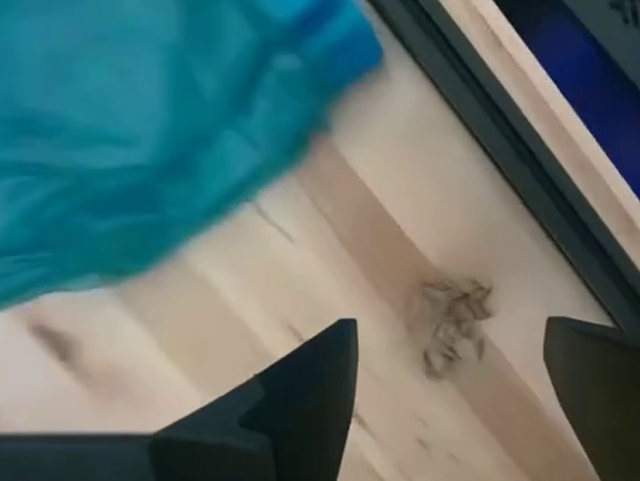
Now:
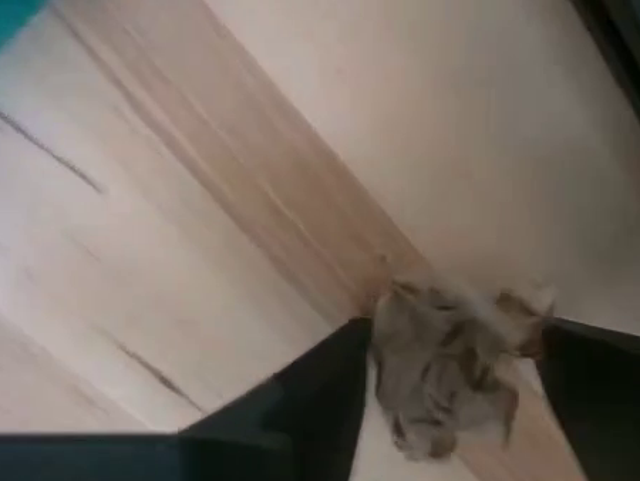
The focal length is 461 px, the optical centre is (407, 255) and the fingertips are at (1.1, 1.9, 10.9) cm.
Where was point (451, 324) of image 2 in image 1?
[452, 306]
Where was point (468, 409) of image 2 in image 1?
[462, 348]
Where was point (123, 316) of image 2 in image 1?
[290, 308]
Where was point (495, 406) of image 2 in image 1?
[474, 347]
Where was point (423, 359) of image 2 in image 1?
[436, 323]
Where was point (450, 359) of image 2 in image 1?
[450, 322]
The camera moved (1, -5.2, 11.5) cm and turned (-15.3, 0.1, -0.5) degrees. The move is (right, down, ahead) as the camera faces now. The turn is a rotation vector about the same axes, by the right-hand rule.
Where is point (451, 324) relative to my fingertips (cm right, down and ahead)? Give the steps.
Same point in image 1: (452, 306)
Lens distortion: small
Corrected for the turn = (452, 306) rotated by (15.3, -0.1, 0.5) degrees = (452, 182)
Disparity in y = 182 − 324 = -142 px
Pixels from centre = 182 − 255 = -73 px
Depth = (focal length × move down − pixels from centre × move ahead) / disparity = (461 × (-5.2) − (-73) × 11.5) / (-142) = (-2397.2 − (-839.5)) / (-142) = -1557.7 / (-142) = 11.0 cm
Right of the camera = (x − centre x) × depth / focal length = (451 − 407) × 11.0 / 461 = 1.0 cm
Down from the camera = (y − centre y) × depth / focal length = (324 − 255) × 11.0 / 461 = 1.6 cm
Offset = (right, down, depth) − fingertips = (1.0, 1.6, 11.0) − (1.1, 1.9, 10.9) = (-0.1, -0.3, 0.1) cm
Between the fingers? yes
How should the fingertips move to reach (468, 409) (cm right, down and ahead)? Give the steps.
Same point in image 1: (462, 348)
Lens distortion: small
Corrected for the turn = (462, 348) rotated by (15.3, -0.1, 0.5) degrees = (460, 224)
Disparity in y = 224 − 409 = -185 px
Pixels from centre = 224 − 255 = -31 px
Depth = (focal length × move down − pixels from centre × move ahead) / disparity = (461 × (-5.2) − (-31) × 11.5) / (-185) = (-2397.2 − (-356.5)) / (-185) = -2040.7 / (-185) = 11.0 cm
Right of the camera = (x − centre x) × depth / focal length = (468 − 407) × 11.0 / 461 = 1.5 cm
Down from the camera = (y − centre y) × depth / focal length = (409 − 255) × 11.0 / 461 = 3.7 cm
Offset = (right, down, depth) − fingertips = (1.5, 3.7, 11.0) − (1.1, 1.9, 10.9) = (0.4, 1.8, 0.1) cm
Between the fingers? maybe
